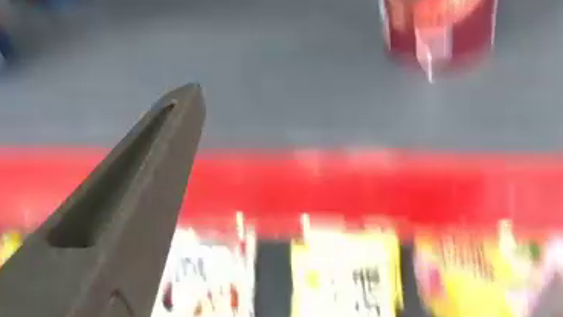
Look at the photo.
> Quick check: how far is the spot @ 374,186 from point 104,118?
0.170 m
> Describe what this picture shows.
A pointed grey-brown gripper finger reaches in from the left over a blurry scene with a grey surface, a red strip across the middle, colourful packages along the bottom and a red item at the top right.
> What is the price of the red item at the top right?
I can't tell its price from this photo.
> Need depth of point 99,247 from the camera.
0.081 m
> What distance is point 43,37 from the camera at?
0.404 m
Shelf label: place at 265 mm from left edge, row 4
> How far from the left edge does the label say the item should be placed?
The label says 265 mm from the left edge.
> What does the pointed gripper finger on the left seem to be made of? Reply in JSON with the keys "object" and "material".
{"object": "gripper finger", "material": "plastic"}
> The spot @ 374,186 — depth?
0.281 m
